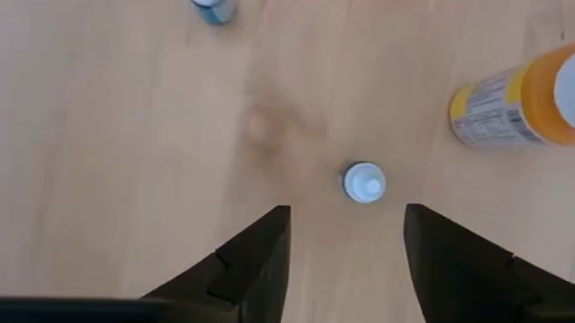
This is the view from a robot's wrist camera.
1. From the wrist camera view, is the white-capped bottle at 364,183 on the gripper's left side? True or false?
False
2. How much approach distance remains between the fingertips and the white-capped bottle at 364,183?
6.0 cm
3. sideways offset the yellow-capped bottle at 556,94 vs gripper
Right 7.3 cm
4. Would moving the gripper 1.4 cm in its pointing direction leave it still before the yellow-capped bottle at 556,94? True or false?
True
